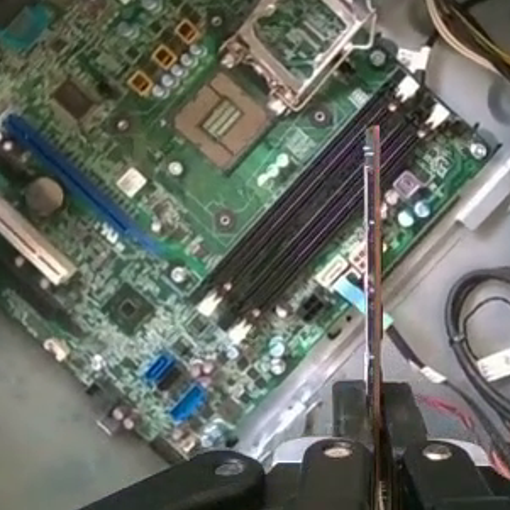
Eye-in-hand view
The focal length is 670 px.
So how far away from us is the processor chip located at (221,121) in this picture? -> Approx. 0.357 m
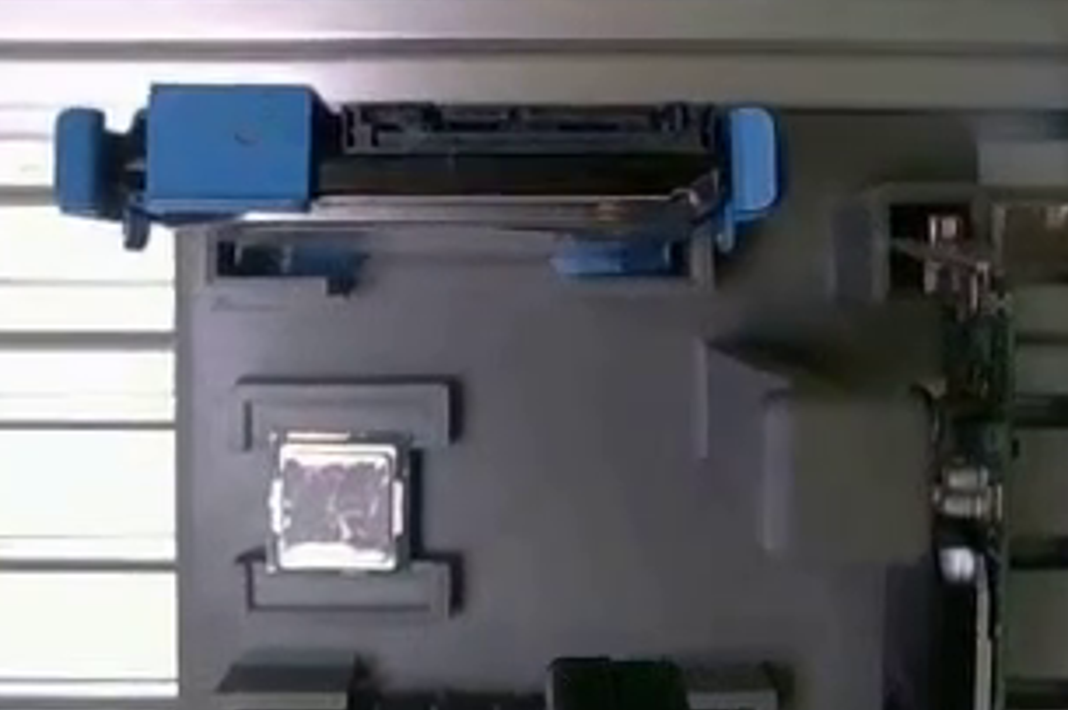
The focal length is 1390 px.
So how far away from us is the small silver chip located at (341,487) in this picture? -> Approx. 0.360 m
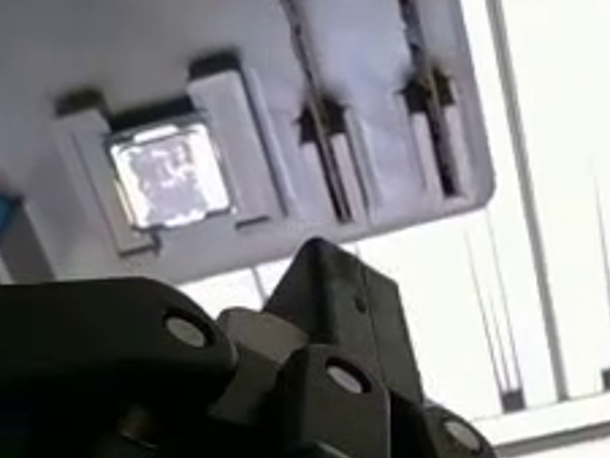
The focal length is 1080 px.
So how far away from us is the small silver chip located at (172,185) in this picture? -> Approx. 0.358 m
